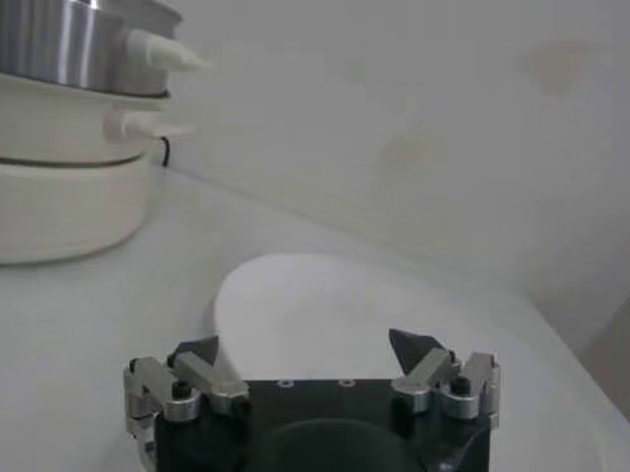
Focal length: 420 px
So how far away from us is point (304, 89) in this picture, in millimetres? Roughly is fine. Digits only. 651
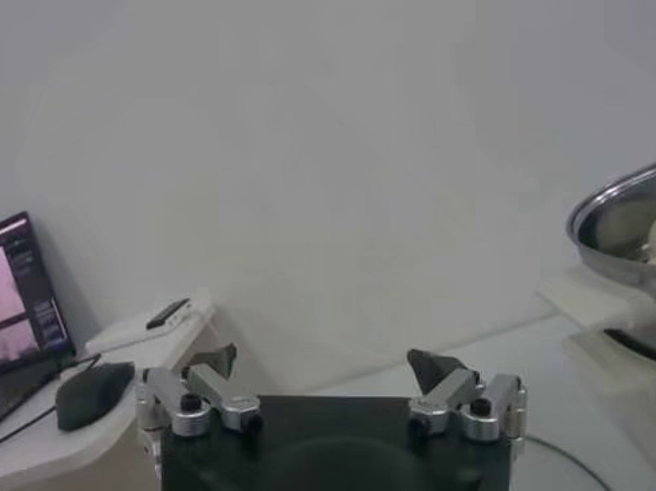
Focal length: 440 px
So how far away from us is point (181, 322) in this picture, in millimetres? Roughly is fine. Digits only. 637
